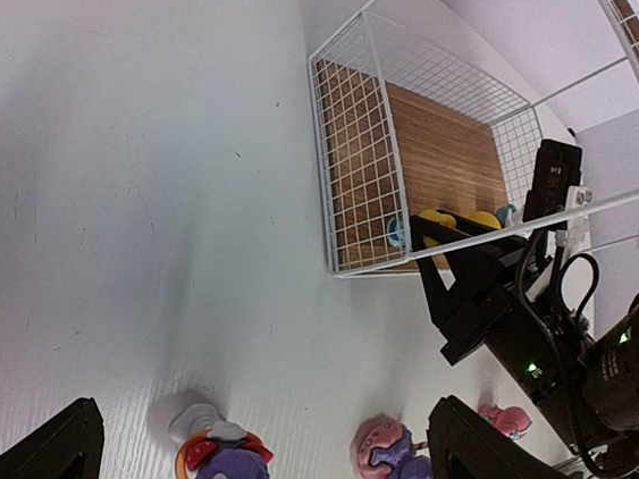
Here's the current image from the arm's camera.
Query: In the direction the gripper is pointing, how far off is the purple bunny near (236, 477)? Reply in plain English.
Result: It's 2.8 centimetres.
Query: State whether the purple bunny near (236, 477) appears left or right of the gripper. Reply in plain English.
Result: That's left.
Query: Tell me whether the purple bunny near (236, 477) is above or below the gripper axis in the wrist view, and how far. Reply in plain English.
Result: 8.5 centimetres down in the tool frame.
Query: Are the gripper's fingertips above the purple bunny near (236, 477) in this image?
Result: Yes.
